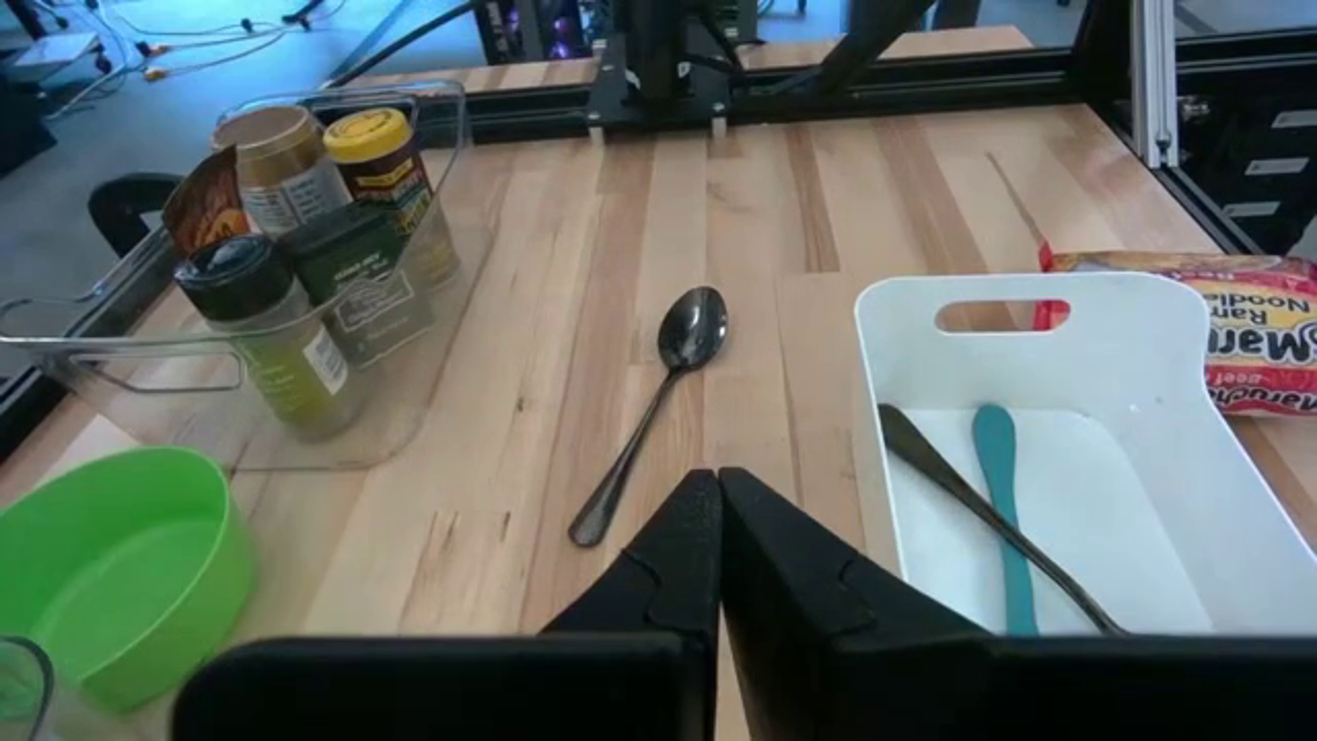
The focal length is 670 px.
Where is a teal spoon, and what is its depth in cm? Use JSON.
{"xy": [994, 429], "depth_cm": 32.5}
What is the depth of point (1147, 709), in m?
0.036
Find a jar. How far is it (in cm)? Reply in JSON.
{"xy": [235, 278], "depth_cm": 30.1}
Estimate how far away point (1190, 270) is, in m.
0.339
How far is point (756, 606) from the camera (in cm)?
7.9
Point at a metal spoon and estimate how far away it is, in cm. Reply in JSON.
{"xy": [692, 330], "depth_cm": 38.0}
